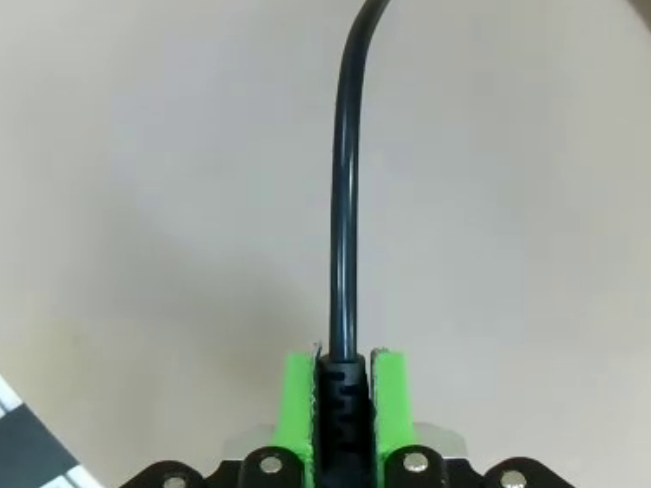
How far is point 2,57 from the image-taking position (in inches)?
11.17

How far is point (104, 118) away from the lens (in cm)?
29.2

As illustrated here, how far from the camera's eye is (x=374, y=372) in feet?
0.435

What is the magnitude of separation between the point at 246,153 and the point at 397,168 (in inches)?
2.98

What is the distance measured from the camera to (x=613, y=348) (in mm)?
330

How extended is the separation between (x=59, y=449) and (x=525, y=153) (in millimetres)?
369

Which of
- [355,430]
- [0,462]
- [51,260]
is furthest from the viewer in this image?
[0,462]

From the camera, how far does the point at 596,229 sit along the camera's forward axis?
1.079ft

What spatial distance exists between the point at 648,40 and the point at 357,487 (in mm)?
333

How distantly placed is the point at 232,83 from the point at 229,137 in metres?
0.027

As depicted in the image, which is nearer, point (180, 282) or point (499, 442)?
point (180, 282)

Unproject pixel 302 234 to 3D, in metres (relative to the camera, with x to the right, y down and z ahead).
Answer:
(-0.011, -0.005, 0.305)

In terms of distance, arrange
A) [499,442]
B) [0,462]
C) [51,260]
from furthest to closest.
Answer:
[0,462] → [499,442] → [51,260]

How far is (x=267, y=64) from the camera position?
30.3 cm

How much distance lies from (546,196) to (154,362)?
22.1 cm

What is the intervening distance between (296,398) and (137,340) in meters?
0.187

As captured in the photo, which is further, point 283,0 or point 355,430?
point 283,0

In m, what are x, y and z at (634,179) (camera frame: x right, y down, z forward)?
(0.180, -0.037, 0.333)

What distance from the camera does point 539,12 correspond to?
0.325 metres

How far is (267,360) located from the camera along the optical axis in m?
0.302

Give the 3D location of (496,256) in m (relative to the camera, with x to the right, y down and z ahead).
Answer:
(0.089, 0.007, 0.320)

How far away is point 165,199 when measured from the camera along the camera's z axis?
29.6 cm

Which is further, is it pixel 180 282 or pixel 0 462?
pixel 0 462
